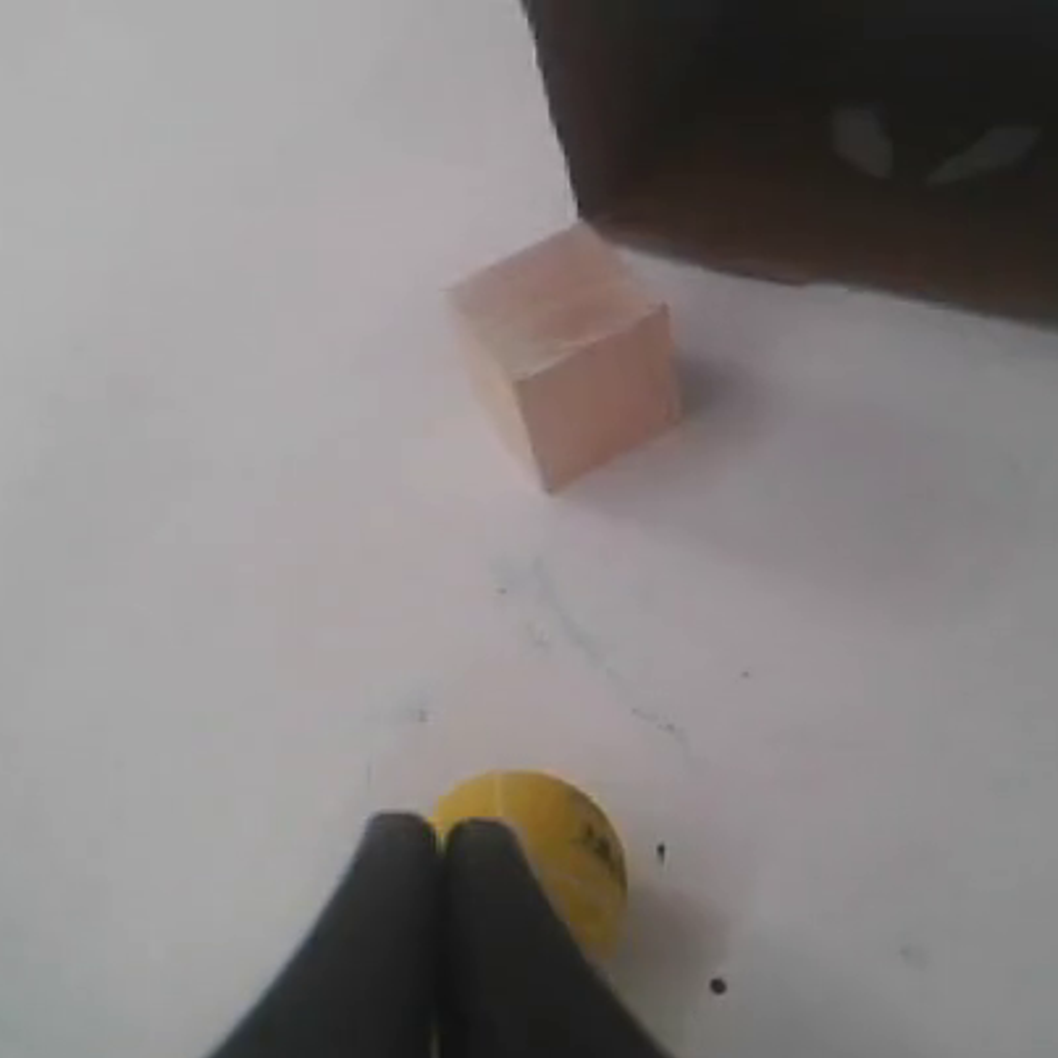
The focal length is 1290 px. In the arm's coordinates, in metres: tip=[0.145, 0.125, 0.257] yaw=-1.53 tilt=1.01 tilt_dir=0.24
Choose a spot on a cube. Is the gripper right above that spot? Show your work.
Cube: at (565, 350)
Going straight down, the gripper lands: below the image
Offset right in the image ~ -0.014 m
Offset up in the image ~ 0.268 m
Image right, in the arm's axes = (cos(yaw), sin(yaw)) = (cos(-1.53), sin(-1.53)) = (0.041, -0.999)
Image up, in the arm's axes = (-sin(yaw), cos(yaw)) = (0.999, 0.041)
Move = offset right * image right + offset up * image up = -0.014 * (0.041, -0.999) + 0.268 * (0.999, 0.041) = (0.267, 0.025) m
Goal = tip + move = (0.145, 0.125) + (0.267, 0.025) = (0.412, 0.150) m
Distance to move = sqrt(0.267**2 + 0.025**2) = 0.268 m
Lined up (within 0.02 m)? 0.268 >= 0.02, so no
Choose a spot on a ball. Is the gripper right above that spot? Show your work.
Ball: at (560, 841)
Going straight down, the gripper lands: below the image
Offset right in the image ~ -0.025 m
Offset up in the image ~ 0.095 m
Image right, in the arm's axes = (cos(yaw), sin(yaw)) = (cos(-1.53), sin(-1.53)) = (0.041, -0.999)
Image up, in the arm's axes = (-sin(yaw), cos(yaw)) = (0.999, 0.041)
Move = offset right * image right + offset up * image up = -0.025 * (0.041, -0.999) + 0.095 * (0.999, 0.041) = (0.094, 0.029) m
Goal = tip + move = (0.145, 0.125) + (0.094, 0.029) = (0.239, 0.154) m
Distance to move = sqrt(0.094**2 + 0.029**2) = 0.098 m
Lined up (within 0.02 m)? 0.098 >= 0.02, so no
